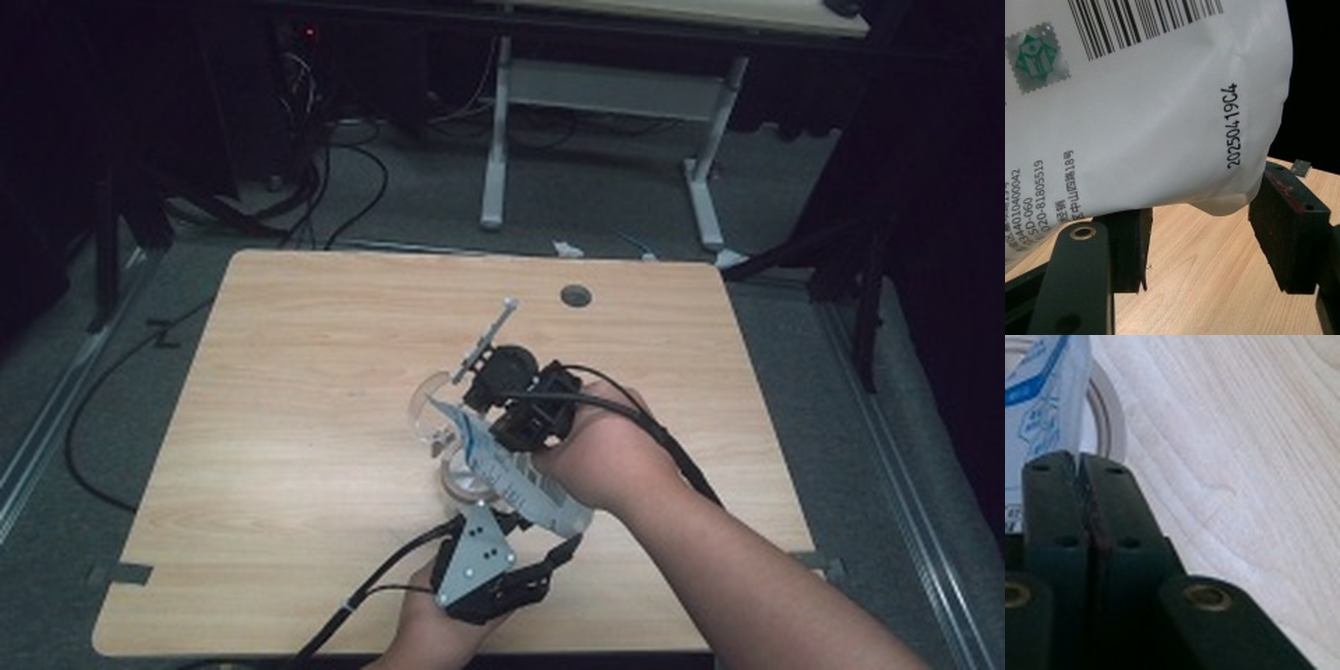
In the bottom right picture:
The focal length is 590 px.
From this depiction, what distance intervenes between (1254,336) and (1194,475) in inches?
3.23

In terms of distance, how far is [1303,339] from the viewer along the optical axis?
13.54 inches

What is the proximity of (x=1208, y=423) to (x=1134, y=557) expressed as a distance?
0.812ft

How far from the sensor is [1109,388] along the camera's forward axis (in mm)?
207

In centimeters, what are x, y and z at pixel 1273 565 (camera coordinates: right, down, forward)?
(5.0, 3.3, 33.8)

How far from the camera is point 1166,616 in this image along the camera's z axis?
0.07 meters

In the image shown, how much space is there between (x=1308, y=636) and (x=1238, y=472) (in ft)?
0.31

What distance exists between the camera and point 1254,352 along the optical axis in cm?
33.3

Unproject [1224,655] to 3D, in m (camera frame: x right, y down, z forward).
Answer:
(0.005, 0.016, 0.068)

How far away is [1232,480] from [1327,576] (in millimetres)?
75

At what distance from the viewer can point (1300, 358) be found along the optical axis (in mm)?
343

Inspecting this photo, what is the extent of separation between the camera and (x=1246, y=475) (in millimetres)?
331

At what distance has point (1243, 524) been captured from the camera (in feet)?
1.09

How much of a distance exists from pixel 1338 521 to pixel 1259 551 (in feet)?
0.16

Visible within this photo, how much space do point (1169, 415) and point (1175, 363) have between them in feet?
0.09

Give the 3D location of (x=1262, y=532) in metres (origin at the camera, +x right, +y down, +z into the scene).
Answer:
(0.045, 0.016, 0.335)

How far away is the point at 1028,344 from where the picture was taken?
195 millimetres

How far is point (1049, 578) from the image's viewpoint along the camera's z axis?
8.1 cm
